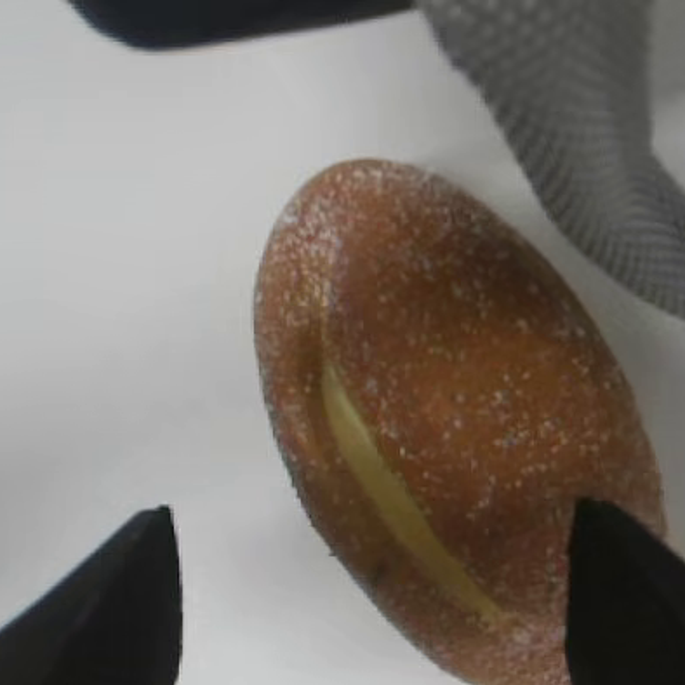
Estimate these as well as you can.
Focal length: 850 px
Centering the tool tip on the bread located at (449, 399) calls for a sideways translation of 1.4cm to the right.
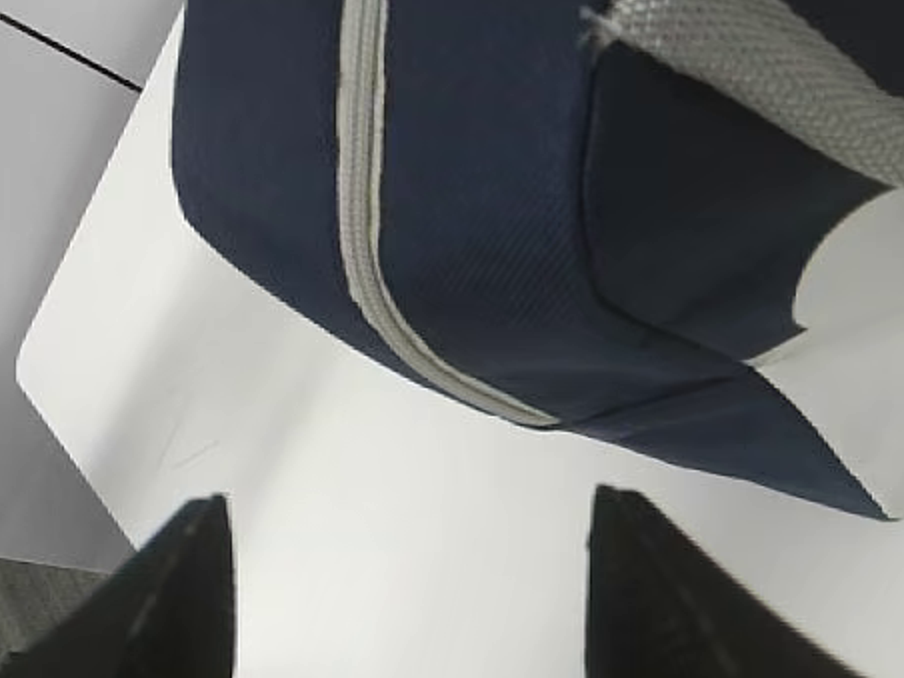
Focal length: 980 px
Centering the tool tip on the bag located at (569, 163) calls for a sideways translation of 2.4cm to the right.
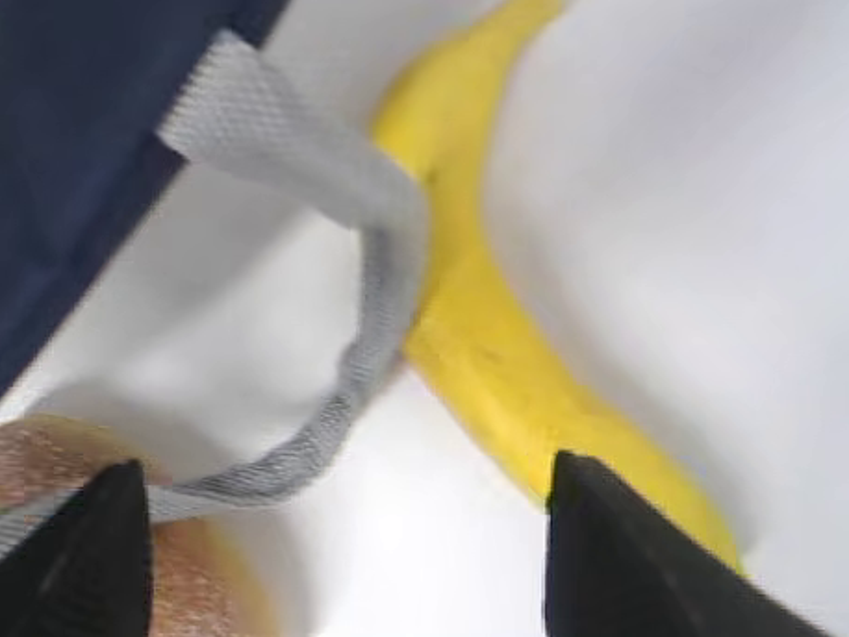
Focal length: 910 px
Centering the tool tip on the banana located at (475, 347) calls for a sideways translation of 4.0cm to the right.
